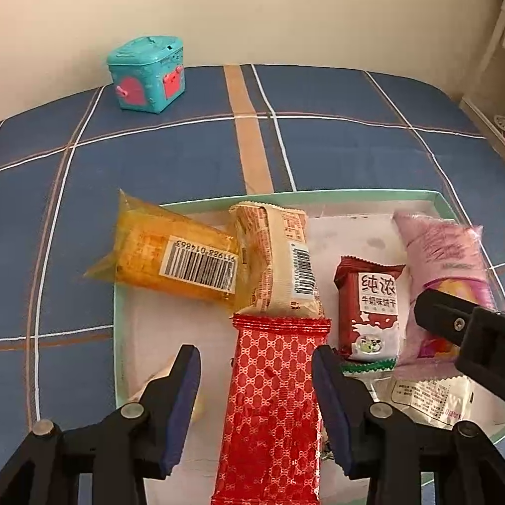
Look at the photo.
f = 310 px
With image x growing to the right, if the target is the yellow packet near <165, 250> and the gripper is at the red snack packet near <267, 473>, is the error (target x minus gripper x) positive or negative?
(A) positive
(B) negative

(B)

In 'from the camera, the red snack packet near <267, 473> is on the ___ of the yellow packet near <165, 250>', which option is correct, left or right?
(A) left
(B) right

(B)

